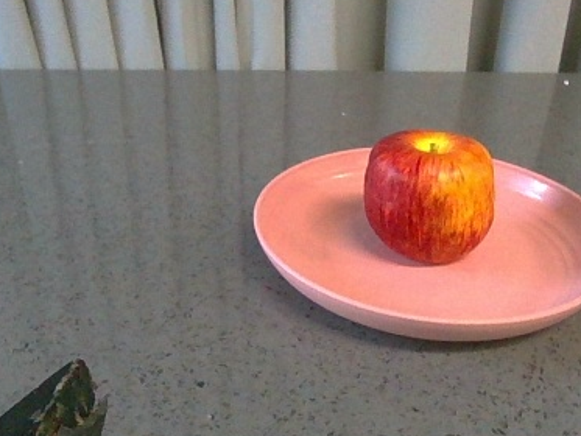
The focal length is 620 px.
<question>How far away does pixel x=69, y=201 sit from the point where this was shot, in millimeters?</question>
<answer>Its depth is about 419 millimeters.</answer>
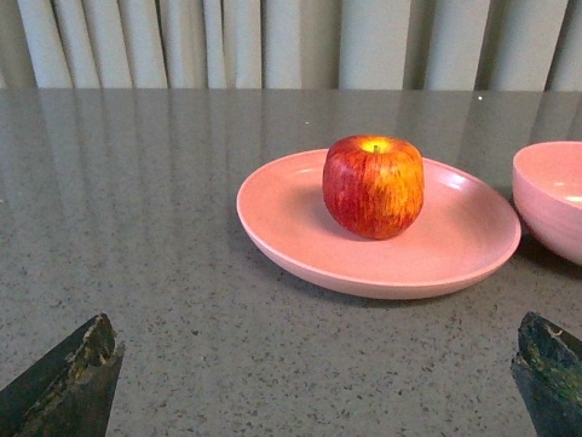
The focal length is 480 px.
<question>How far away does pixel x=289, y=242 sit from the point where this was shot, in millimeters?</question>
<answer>Its depth is about 337 millimeters.</answer>
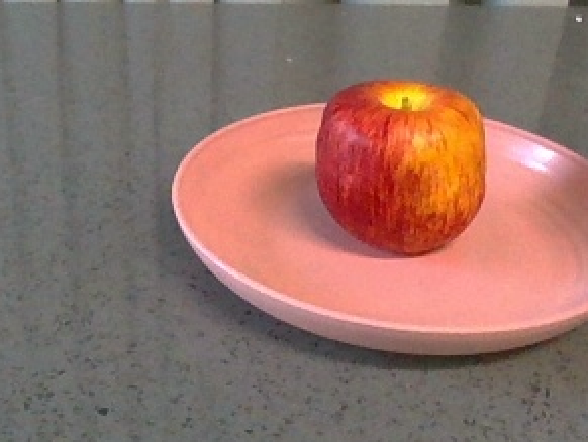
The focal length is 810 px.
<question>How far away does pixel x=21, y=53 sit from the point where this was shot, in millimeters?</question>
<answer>Its depth is about 572 millimeters.</answer>
